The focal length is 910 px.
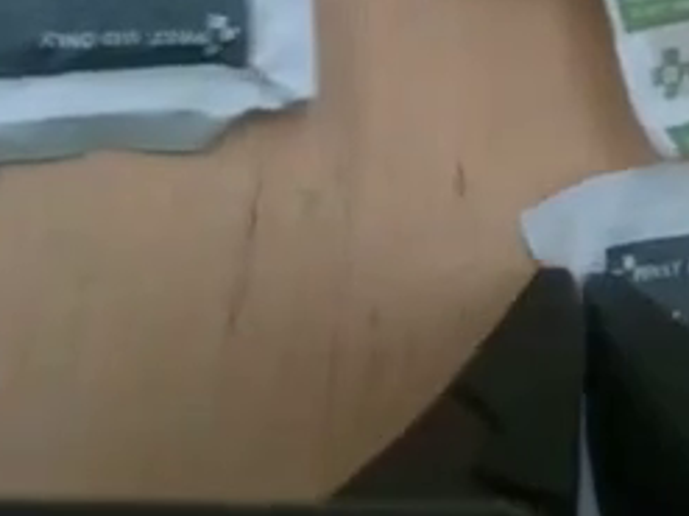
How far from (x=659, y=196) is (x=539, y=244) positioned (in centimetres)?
1.7

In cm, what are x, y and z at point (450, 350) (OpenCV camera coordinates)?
(1.2, 1.0, 10.4)

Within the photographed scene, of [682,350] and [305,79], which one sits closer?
[682,350]

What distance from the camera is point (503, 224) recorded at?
0.349 ft

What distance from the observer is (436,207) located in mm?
106

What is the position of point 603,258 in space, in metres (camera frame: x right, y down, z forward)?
(0.032, 0.000, 0.107)

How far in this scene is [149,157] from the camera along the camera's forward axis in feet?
0.337

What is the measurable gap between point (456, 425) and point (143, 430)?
0.042 metres

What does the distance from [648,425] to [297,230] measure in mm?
46

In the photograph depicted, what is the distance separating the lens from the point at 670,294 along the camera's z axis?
0.107 meters

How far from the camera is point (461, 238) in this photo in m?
0.106

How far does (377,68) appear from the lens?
4.20 inches

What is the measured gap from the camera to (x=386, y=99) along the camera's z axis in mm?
106

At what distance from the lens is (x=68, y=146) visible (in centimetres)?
10.2

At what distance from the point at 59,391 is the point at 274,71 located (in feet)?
0.133

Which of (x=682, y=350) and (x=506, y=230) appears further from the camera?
(x=506, y=230)

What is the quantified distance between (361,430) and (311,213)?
0.081 feet

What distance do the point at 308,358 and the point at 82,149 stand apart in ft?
0.109

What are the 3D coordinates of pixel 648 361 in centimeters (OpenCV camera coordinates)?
(2.8, 0.9, 8.0)

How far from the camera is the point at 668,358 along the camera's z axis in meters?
0.080
